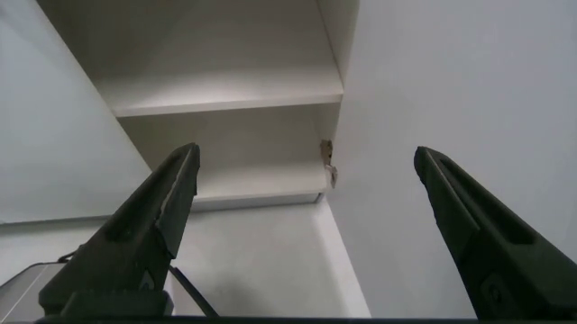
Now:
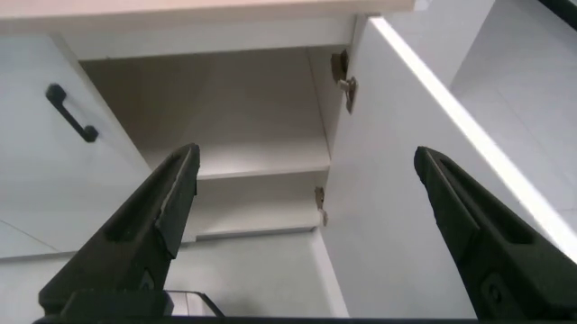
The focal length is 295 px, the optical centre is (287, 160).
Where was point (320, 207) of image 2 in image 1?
[327, 163]
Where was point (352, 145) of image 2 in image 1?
[383, 32]
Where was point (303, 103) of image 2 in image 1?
[306, 26]
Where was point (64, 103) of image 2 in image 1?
out of view
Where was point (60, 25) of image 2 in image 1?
out of view
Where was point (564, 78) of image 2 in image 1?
out of view
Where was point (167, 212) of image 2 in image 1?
on the gripper
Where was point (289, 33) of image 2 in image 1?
out of view
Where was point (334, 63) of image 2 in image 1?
out of view
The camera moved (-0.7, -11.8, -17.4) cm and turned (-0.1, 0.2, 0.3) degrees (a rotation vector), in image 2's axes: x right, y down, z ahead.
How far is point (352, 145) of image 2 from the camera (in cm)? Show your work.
In image 1: (383, 32)
Lens distortion: small
Corrected for the turn = (383, 32) rotated by (0.1, -0.2, -0.3) degrees = (381, 31)
Disparity in y = 31 − 145 = -114 px
Pixels from centre = 31 − 160 = -129 px
Depth = (focal length × move down − pixels from centre × move ahead) ÷ disparity = (295 × (-11.8) − (-129) × (-17.4)) ÷ (-114) = (-3481 − 2244.6) ÷ (-114) = -5725.6 ÷ (-114) = 50.2 cm
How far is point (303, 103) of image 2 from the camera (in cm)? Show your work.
In image 1: (306, 26)
Lens distortion: small
Corrected for the turn = (306, 26) rotated by (0.1, -0.2, -0.3) degrees = (304, 25)
Disparity in y = 25 − 103 = -78 px
Pixels from centre = 25 − 160 = -135 px
Depth = (focal length × move down − pixels from centre × move ahead) ÷ disparity = (295 × (-11.8) − (-135) × (-17.4)) ÷ (-78) = (-3481 − 2349) ÷ (-78) = -5830 ÷ (-78) = 74.7 cm
